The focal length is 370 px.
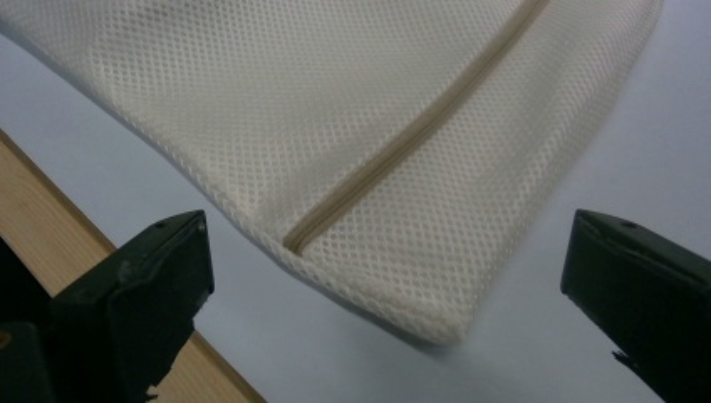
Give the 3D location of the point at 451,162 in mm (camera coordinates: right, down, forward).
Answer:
(47, -19, 177)

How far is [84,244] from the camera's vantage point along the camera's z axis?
0.17 meters

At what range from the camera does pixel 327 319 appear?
14.8cm

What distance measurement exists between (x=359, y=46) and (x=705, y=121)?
20.2cm

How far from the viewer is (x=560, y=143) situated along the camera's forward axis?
0.18 m

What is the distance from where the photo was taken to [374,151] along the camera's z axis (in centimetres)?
17.7

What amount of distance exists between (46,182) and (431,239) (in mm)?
188

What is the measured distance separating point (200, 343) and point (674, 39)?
33.3cm

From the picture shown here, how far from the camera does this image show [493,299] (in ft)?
0.50

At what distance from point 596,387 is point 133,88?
252mm

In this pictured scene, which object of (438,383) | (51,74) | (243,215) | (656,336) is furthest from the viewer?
(51,74)

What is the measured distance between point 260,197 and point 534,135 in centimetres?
13.8

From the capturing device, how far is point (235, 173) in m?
0.17

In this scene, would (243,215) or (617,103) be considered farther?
(617,103)

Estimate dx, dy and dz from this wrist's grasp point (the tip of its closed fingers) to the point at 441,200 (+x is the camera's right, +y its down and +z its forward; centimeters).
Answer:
(3.1, -0.7, 5.4)

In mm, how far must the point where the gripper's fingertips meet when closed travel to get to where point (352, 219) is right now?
48

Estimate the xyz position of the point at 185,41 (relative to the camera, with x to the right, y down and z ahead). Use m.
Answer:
(-0.095, -0.090, 0.203)

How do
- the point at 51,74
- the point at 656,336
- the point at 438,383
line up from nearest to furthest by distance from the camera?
1. the point at 656,336
2. the point at 438,383
3. the point at 51,74

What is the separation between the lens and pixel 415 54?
0.696ft

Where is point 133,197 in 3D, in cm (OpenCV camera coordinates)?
(-10.5, -0.2, 17.2)

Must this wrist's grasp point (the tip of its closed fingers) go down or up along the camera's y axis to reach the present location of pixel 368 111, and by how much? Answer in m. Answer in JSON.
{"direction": "up", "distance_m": 0.053}

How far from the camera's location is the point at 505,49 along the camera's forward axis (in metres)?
0.21

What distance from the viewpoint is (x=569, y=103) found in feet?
0.63

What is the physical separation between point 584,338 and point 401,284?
7.8 centimetres

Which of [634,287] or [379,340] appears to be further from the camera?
[379,340]

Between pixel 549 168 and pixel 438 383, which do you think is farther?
pixel 549 168

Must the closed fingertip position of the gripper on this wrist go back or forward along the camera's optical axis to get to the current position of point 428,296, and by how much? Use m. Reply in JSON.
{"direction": "forward", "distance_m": 0.035}
